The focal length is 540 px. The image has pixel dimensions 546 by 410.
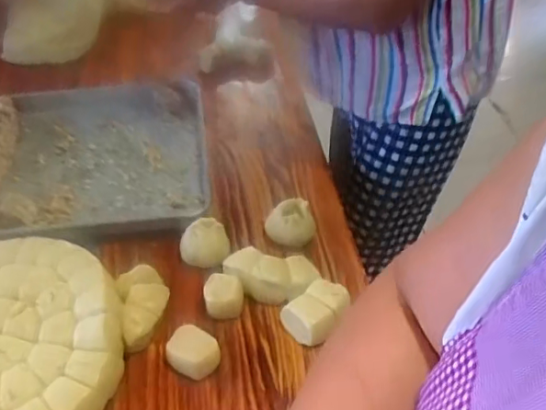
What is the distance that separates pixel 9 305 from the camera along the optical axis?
729mm

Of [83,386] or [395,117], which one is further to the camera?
[395,117]

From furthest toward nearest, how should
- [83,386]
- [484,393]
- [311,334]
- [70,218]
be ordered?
[70,218] > [311,334] > [83,386] > [484,393]

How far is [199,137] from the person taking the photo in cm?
108.1

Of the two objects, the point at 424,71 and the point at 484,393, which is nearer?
the point at 484,393

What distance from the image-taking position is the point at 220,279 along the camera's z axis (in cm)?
77.1

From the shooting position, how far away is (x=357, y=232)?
1110 millimetres

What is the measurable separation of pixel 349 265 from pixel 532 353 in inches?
23.11

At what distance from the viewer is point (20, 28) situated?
4.204 ft

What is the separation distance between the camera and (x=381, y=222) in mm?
1105

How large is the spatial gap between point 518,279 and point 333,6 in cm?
68.6

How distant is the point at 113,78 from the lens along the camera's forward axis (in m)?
1.562

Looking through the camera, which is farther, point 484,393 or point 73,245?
point 73,245

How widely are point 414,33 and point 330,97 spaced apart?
0.257 metres

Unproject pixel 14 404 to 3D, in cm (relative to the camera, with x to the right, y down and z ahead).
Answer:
(-30.7, 23.6, 64.1)

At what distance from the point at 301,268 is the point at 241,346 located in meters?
0.149

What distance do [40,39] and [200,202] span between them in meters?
0.728

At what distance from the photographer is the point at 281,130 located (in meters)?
1.088

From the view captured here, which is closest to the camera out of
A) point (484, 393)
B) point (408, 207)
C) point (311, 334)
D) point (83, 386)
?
point (484, 393)

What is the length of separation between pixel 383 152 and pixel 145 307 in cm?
53.8

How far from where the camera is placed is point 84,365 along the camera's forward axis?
0.668 m

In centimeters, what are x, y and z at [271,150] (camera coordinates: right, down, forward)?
(-0.3, -10.7, 105.4)

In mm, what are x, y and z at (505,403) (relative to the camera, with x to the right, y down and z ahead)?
(98, 84, 228)
